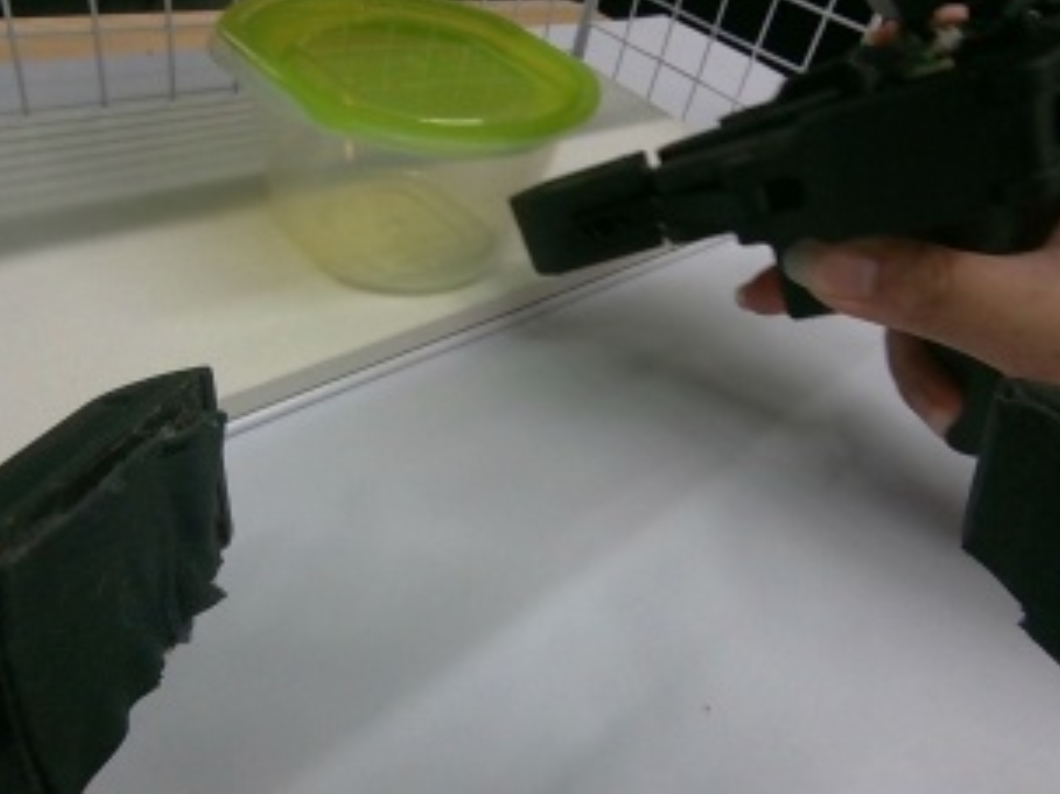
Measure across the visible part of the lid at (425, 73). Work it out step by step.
Real span ≈ 10.6 cm
Opposite edges: (217, 29), (594, 110)
Apparent span = sqrt((594 - 217)^2 + (110 - 29)^2) = 386 px
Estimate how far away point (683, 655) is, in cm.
18.2
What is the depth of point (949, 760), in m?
0.177
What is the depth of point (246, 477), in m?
0.191
